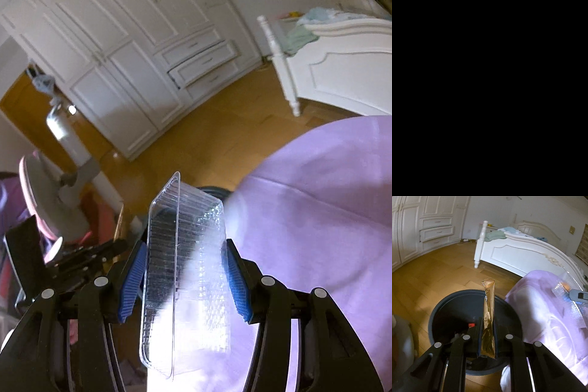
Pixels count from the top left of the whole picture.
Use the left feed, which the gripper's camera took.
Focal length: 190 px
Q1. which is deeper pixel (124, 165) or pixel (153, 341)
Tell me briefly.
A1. Pixel (124, 165) sits farther back.

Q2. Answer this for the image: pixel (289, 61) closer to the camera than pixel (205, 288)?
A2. No.

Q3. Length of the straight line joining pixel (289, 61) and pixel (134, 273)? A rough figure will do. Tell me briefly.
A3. That's roughly 121 centimetres.

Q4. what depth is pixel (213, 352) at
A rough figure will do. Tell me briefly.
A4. Roughly 8 centimetres.

